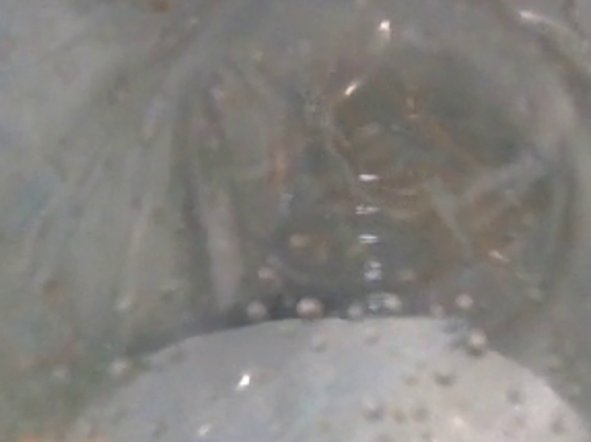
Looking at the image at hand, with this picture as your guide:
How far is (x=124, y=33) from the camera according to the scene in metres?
0.08

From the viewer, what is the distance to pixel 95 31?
83mm

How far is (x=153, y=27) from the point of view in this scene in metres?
0.08

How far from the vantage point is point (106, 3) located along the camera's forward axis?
0.276 feet

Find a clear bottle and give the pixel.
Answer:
(324,311)

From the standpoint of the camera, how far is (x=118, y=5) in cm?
8.4

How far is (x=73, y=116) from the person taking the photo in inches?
3.23

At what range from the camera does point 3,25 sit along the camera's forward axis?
82 mm
